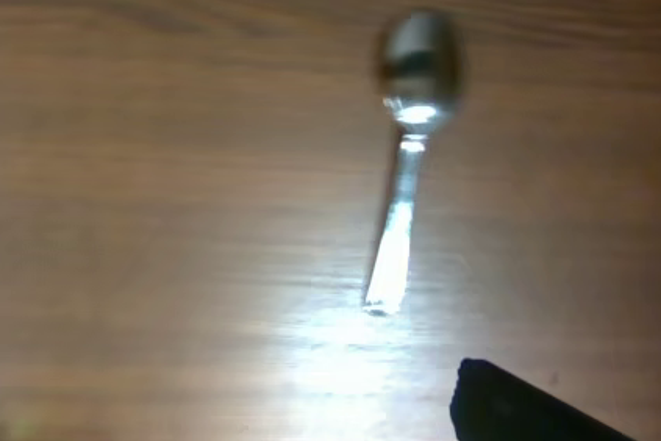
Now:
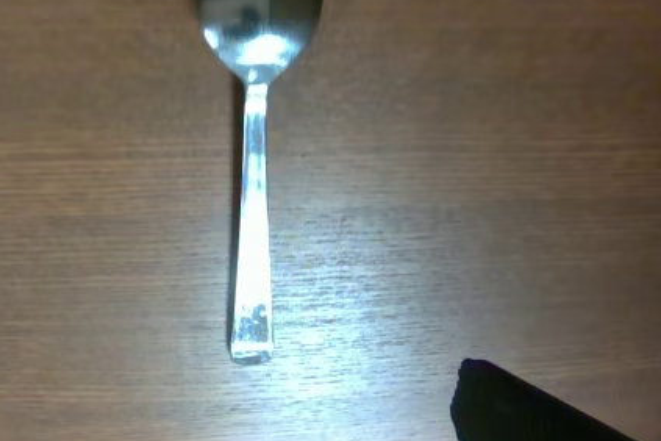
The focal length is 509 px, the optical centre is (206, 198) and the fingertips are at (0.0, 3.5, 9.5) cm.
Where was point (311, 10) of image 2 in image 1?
[449, 93]
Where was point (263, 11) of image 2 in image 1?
[426, 91]
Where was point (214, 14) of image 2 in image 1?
[396, 90]
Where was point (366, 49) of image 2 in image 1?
[483, 116]
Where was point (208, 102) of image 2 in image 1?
[373, 139]
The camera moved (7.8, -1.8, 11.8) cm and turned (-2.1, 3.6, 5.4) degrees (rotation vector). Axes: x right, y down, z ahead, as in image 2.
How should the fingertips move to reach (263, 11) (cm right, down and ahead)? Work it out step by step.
Match in image 1: (426, 91)
Lens distortion: small
With the camera's turn undone = (426, 91) rotated by (2.1, -3.6, -5.4) degrees = (379, 56)
Disparity in x = 379 − 263 = 116 px
Pixels from centre = 379 − 206 = 173 px
Depth = (focal length × move right − pixels from centre × move ahead) / disparity = (509 × 7.8 − 173 × 11.8) / 116 = (3970.2 − 2041.4) / 116 = 1928.8 / 116 = 16.6 cm
Right of the camera = (x − centre x) × depth / focal length = (263 − 206) × 16.6 / 509 = 1.9 cm
Down from the camera = (y − centre y) × depth / focal length = (11 − 198) × 16.6 / 509 = -6.1 cm
From the fingertips = (right, down, depth) − fingertips = (1.9, -6.1, 16.6) − (0.0, 3.5, 9.5) = (1.9, -9.6, 7.1) cm
Would the fingertips close on that exact spot? no
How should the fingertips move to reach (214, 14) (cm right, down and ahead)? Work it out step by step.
Match in image 1: (396, 90)
Lens distortion: small
With the camera's turn undone = (396, 90) rotated by (2.1, -3.6, -5.4) degrees = (350, 57)
Disparity in x = 350 − 214 = 136 px
Pixels from centre = 350 − 206 = 144 px
Depth = (focal length × move right − pixels from centre × move ahead) / disparity = (509 × 7.8 − 144 × 11.8) / 136 = (3970.2 − 1699.2) / 136 = 2271 / 136 = 16.7 cm
Right of the camera = (x − centre x) × depth / focal length = (214 − 206) × 16.7 / 509 = 0.3 cm
Down from the camera = (y − centre y) × depth / focal length = (14 − 198) × 16.7 / 509 = -6.0 cm
From the fingertips = (right, down, depth) − fingertips = (0.3, -6.0, 16.7) − (0.0, 3.5, 9.5) = (0.3, -9.5, 7.2) cm
Would the fingertips close on that exact spot? no
